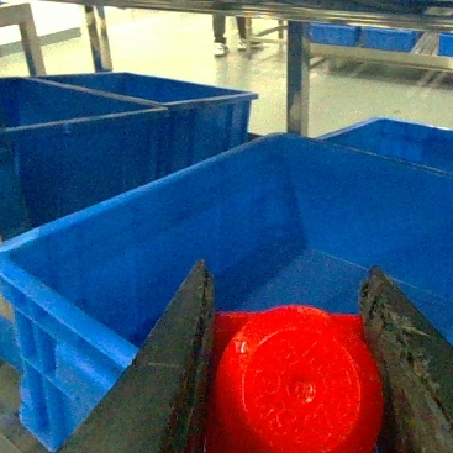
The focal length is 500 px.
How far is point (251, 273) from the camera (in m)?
0.657
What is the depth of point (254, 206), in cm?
68.1
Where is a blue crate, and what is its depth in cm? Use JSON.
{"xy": [246, 232], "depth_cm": 67.8}
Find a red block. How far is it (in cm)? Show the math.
Position in the image: (295, 385)
Edges: (214, 378), (380, 378)
Size in the image = 380 − 214 = 166 px
Physical size ≈ 2.6 cm
Distance from the camera = focal length × physical size ÷ size in the image = 500 × 2.6 ÷ 166 = 7.8 cm
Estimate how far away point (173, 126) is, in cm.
98.1
